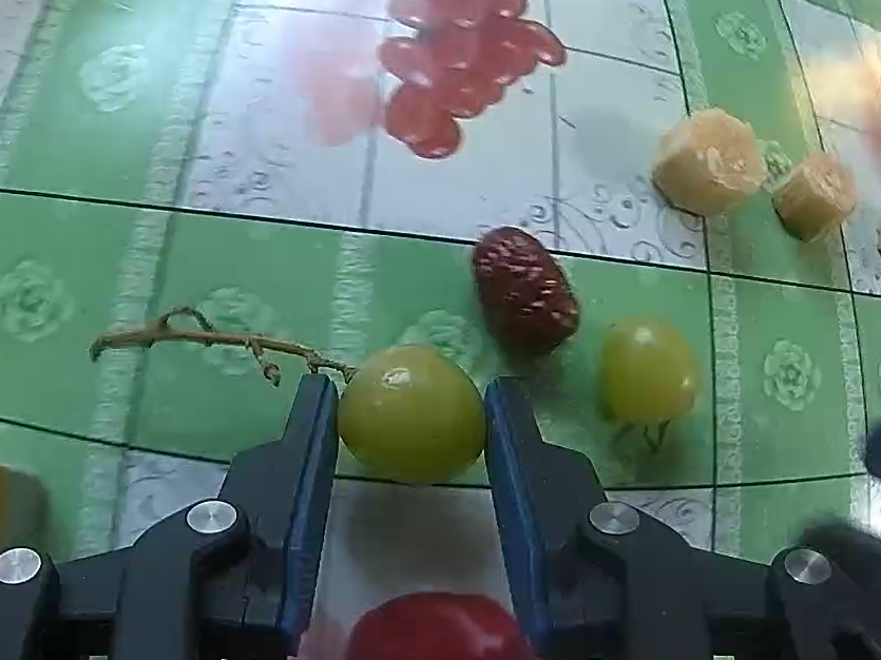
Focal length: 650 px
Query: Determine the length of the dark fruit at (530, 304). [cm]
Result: 3.0 centimeters
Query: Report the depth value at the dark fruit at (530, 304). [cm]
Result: 13.9 centimeters
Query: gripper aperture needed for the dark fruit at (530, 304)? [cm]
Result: 2.0 centimeters
